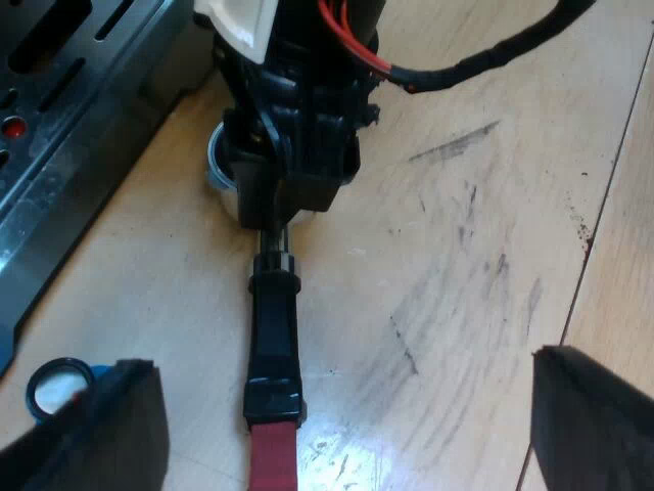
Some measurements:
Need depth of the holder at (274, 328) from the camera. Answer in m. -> 0.291 meters
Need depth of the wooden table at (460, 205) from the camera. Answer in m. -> 0.361 meters
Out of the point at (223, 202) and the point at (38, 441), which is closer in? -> The point at (38, 441)
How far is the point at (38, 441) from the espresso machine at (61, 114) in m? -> 0.237 meters
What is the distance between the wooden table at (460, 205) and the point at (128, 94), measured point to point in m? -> 0.189 meters
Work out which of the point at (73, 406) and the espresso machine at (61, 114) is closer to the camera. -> The point at (73, 406)
